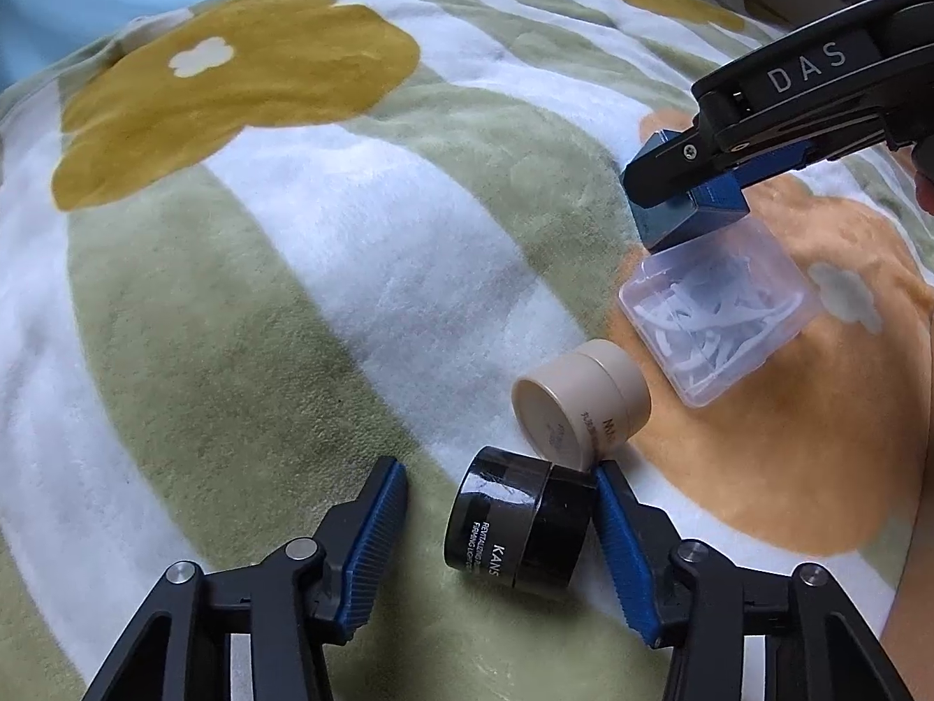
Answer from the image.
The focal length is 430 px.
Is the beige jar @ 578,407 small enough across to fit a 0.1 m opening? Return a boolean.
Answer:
true
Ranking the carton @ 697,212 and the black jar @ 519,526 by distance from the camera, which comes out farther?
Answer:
the carton
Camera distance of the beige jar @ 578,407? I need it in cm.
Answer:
11.0 cm
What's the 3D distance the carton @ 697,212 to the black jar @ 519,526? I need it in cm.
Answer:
12.4 cm
